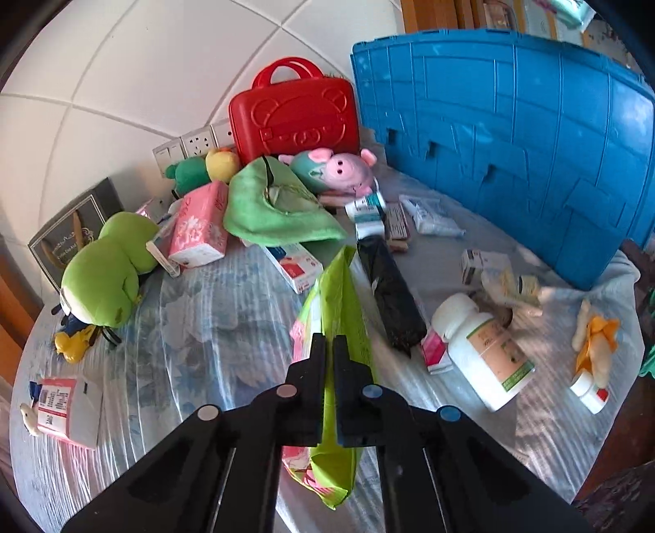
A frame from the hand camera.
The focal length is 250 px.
How much distance lies between the pig plush @ (335, 169) and the green cloth @ (274, 208), point to point? (in m) Just the number.
0.114
The pink tissue pack vs the crate, which is nearer the lens?
crate
Between the table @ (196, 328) and the pig plush, which is at greater depth?
pig plush
Give the depth of the white bottle relative to the camera. (in m) Just the number.
0.157
Check which of the black pouch and the red case is farther from the camera.
red case
Find the true width of the black pouch. (in m) Just the number.
0.035
